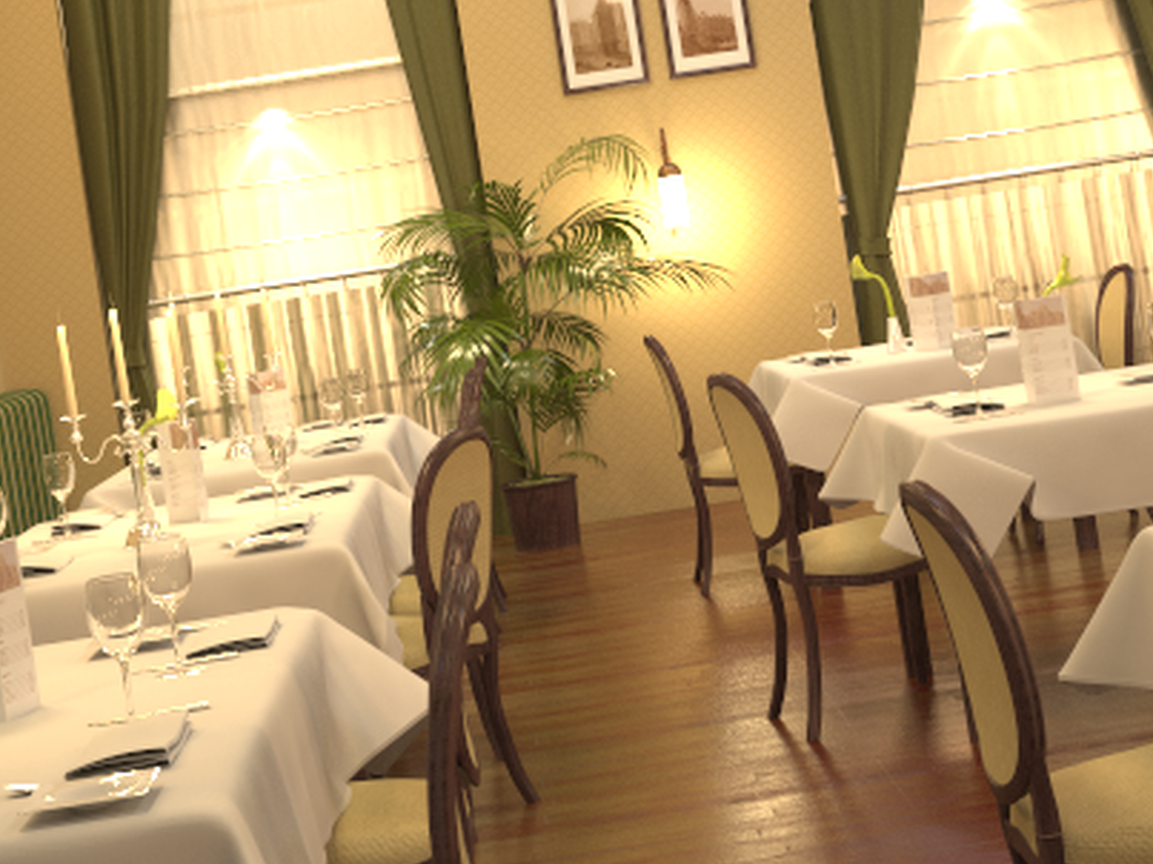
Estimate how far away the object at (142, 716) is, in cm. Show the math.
Edges: (90, 726), (211, 705)
Actual size ≈ 18.4 cm
Apparent size = sqrt((211 - 90)^2 + (726 - 705)^2) = 123 px
Focal length ≈ 2540 px
Distance from the camera = focal length * actual size / apparent size = 2540 * 18.4 / 123 = 380.0 cm
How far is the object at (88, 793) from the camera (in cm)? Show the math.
Edges: (33, 805), (159, 783)
Actual size ≈ 16.2 cm
Apparent size = sqrt((159 - 33)^2 + (805 - 783)^2) = 128 px
Distance from the camera = focal length * actual size / apparent size = 2540 * 16.2 / 128 = 321.5 cm
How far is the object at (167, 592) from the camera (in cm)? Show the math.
Edges: (159, 530), (183, 676)
Actual size ≈ 24.4 cm
Apparent size = sqrt((183 - 159)^2 + (676 - 530)^2) = 148 px
Distance from the camera = focal length * actual size / apparent size = 2540 * 24.4 / 148 = 418.8 cm
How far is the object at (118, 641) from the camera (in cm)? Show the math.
Edges: (111, 573), (129, 716)
Actual size ≈ 21.2 cm
Apparent size = sqrt((129 - 111)^2 + (716 - 573)^2) = 144 px
Distance from the camera = focal length * actual size / apparent size = 2540 * 21.2 / 144 = 373.9 cm
